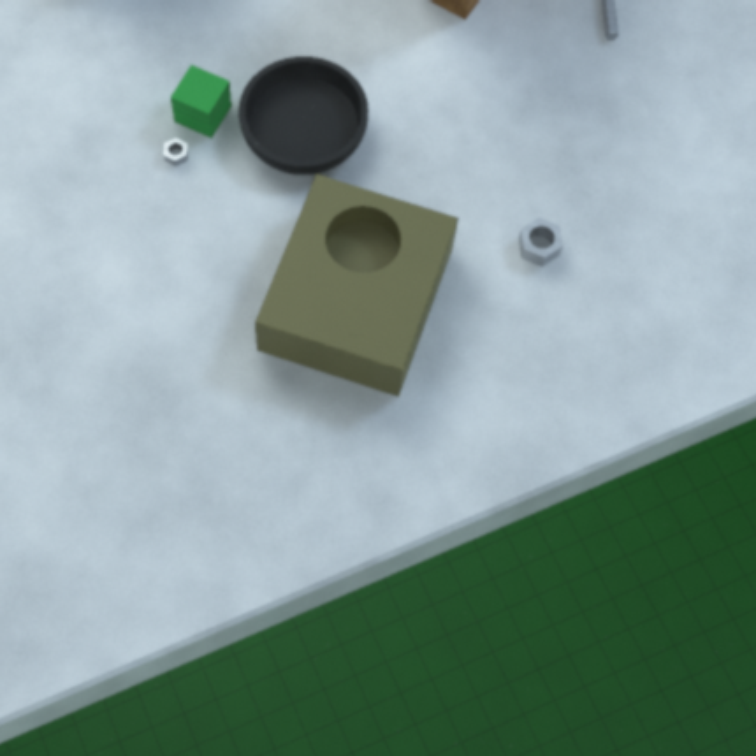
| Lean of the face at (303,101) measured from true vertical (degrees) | 90 deg |
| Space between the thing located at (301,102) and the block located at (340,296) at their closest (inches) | 0.5 inches |
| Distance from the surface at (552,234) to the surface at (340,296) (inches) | 3.8 inches |
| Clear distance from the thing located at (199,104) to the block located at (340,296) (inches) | 2.2 inches |
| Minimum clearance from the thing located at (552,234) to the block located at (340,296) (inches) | 1.1 inches |
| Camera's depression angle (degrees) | 66 deg |
